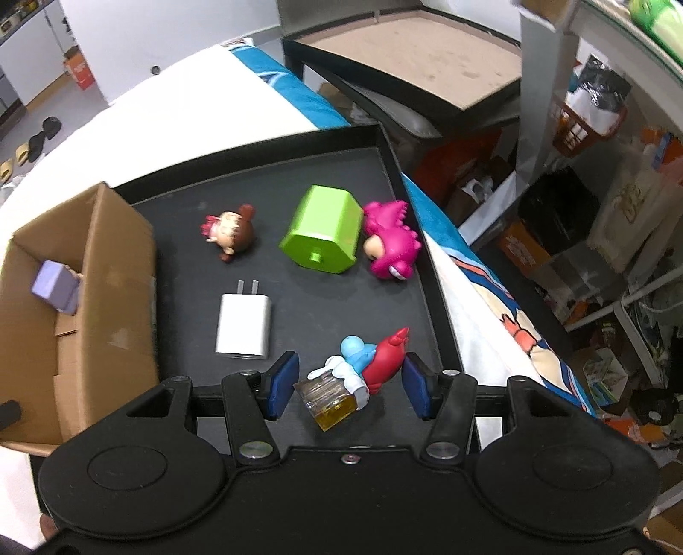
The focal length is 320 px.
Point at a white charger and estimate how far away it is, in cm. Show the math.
Position in the image: (244, 327)
Opposite edges: (241, 358), (246, 293)
Apparent span = √((246 - 241)² + (358 - 293)²) = 65 px
Real span ≈ 4.9 cm
Distance = focal length × real span / apparent span = 320 × 4.9 / 65 = 24.1 cm
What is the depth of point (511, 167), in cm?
66.1
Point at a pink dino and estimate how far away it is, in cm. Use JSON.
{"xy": [393, 252], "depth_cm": 23.5}
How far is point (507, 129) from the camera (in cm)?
58.8
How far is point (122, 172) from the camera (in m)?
0.317
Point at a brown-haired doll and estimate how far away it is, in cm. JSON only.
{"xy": [231, 230], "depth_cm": 24.6}
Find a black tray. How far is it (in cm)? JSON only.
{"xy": [342, 299], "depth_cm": 25.7}
